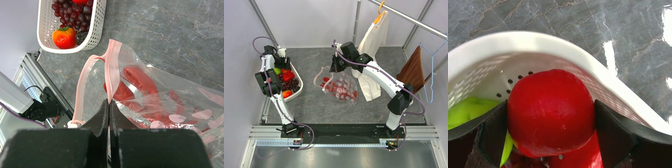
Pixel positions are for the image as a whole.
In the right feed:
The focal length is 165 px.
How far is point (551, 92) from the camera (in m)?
0.108
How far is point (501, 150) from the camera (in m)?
0.101
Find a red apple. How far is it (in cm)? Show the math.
Position in the image: (550, 109)
Opposite edges: (546, 70), (554, 155)
Apparent size = sqrt((554 - 546)**2 + (155 - 70)**2) = 85 px
Actual size ~ 5.9 cm
Depth = focal length * actual size / apparent size = 165 * 5.9 / 85 = 11.5 cm
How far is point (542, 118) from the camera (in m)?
0.104
